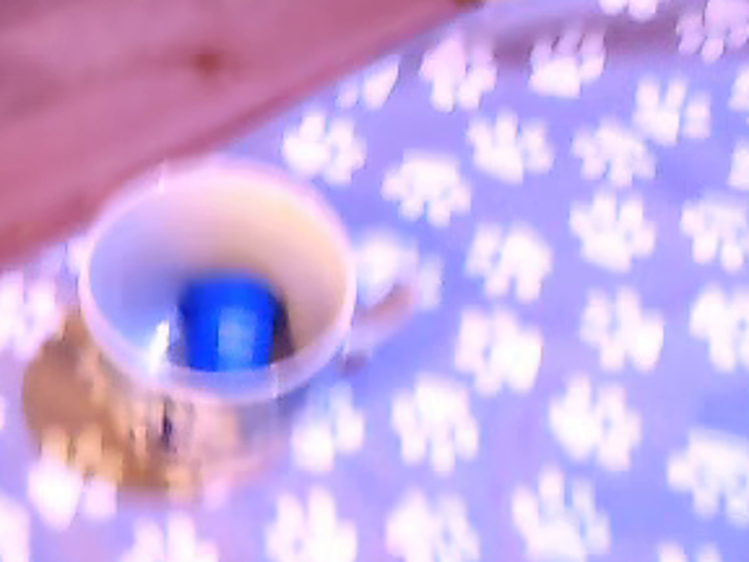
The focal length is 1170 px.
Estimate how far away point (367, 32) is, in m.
0.482
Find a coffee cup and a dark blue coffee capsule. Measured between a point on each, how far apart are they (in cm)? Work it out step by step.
Coffee cup: at (128, 282), depth ≈ 35.9 cm
Dark blue coffee capsule: at (227, 321), depth ≈ 36.0 cm
Offset in the image plane ≈ 3.3 cm
Depth offset = 36.0 − 35.9 = 0.1 cm
Straight-line distance = √(offset in the image plane² + depth offset²) = √(3.3² + 0.1²) = 3.3 cm
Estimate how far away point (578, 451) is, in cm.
38.8
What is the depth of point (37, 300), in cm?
41.0
